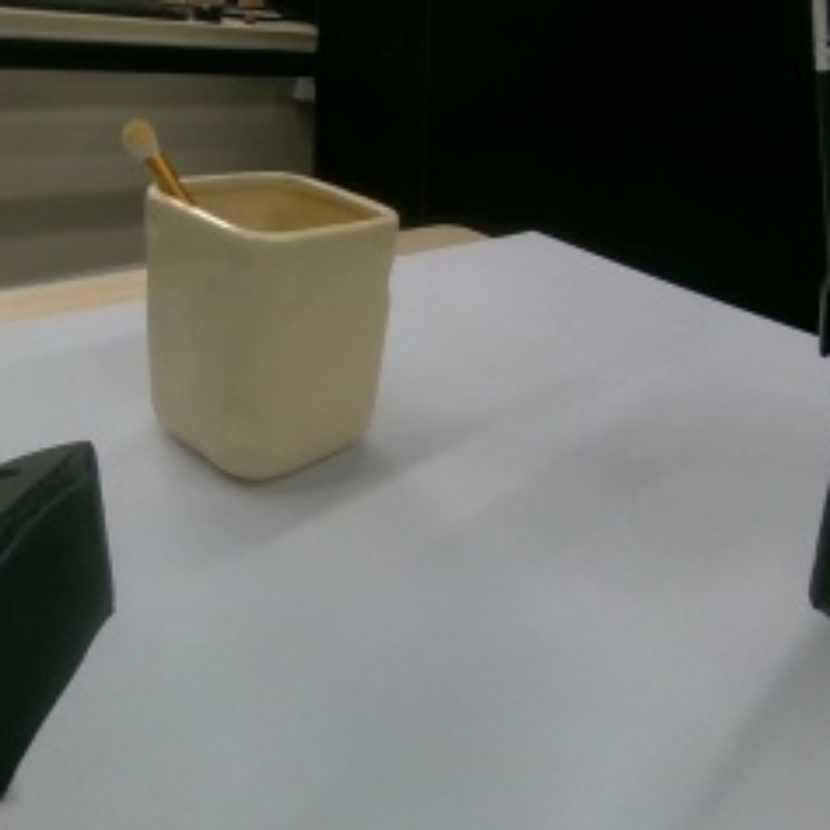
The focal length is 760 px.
Width of the cup at column 267, row 253 please. I need it in centimetres.
9.7
How long would the cup at column 267, row 253 be if I held it up to a ruler, in centimetres?
13.8
